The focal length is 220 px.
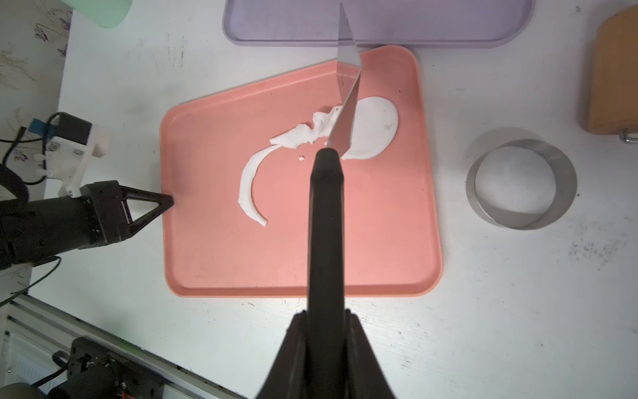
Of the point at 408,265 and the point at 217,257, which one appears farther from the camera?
the point at 217,257

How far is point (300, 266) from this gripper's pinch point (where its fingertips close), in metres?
0.200

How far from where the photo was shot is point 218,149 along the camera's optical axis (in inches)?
13.15

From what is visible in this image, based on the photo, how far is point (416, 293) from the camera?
0.247 m

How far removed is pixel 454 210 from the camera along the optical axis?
0.815 ft

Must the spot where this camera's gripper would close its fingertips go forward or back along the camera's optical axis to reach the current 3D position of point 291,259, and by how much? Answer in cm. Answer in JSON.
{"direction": "forward", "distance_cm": 19.9}

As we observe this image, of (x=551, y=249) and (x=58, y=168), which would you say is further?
(x=58, y=168)

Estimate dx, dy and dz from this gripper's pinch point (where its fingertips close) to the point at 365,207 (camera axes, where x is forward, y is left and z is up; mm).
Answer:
(177, -53, 40)

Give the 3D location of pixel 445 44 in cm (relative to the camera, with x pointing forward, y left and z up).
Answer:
(25.9, -14.4, 16.6)

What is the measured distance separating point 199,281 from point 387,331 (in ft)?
0.883

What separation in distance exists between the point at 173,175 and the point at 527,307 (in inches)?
18.98

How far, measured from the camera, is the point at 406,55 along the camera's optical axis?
267 mm

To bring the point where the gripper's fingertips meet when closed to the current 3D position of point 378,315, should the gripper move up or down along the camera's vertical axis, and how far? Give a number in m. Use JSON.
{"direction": "down", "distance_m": 0.078}

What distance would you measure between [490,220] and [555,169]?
0.259 ft

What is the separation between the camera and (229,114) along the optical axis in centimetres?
33.2

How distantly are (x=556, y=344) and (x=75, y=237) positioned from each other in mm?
506

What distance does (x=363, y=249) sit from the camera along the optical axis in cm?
27.1

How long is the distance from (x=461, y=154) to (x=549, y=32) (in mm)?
145

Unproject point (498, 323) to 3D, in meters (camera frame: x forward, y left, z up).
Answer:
(0.232, -0.184, -0.122)

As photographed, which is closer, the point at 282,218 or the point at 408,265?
the point at 408,265

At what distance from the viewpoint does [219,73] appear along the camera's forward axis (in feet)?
1.125

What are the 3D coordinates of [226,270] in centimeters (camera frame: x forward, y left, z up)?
(32.0, 13.6, -9.6)

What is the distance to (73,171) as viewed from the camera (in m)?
0.256

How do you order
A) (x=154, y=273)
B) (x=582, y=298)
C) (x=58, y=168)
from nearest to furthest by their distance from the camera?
(x=582, y=298) < (x=58, y=168) < (x=154, y=273)

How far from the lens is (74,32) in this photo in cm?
44.3

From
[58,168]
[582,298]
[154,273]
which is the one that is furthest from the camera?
[154,273]

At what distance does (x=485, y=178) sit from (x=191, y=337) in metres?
0.436
